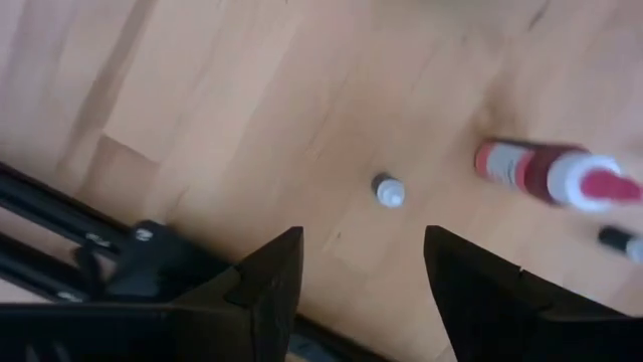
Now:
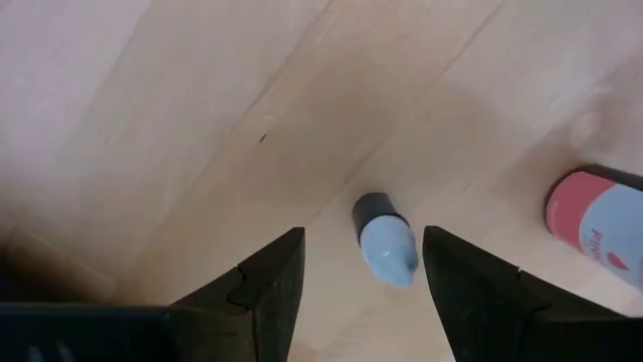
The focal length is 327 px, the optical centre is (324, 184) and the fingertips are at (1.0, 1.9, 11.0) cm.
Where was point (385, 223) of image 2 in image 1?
[388, 184]
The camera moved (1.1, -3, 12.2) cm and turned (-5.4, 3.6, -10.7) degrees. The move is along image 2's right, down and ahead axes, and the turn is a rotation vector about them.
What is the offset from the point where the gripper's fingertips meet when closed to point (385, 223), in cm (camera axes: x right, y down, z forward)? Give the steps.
In image 1: (388, 184)
Lens distortion: small
Without the rotation = (388, 184) rotated by (5.4, -3.6, 10.7) degrees = (369, 163)
Parallax in y = 163 - 223 = -60 px
Pixels from centre = 163 - 184 = -21 px
Depth = (focal length · move down - pixels from centre · move ahead) / parallax = (327 · (-3) - (-21) · 12.2) / (-60) = (-981 - (-256.2)) / (-60) = -724.8 / (-60) = 12.1 cm
Right of the camera = (x - centre x) · depth / focal length = (385 - 324) · 12.1 / 327 = 2.3 cm
Down from the camera = (y - centre y) · depth / focal length = (223 - 184) · 12.1 / 327 = 1.4 cm
Offset = (right, down, depth) - fingertips = (2.3, 1.4, 12.1) - (1.0, 1.9, 11.0) = (1.3, -0.5, 1.1) cm
Between the fingers? maybe
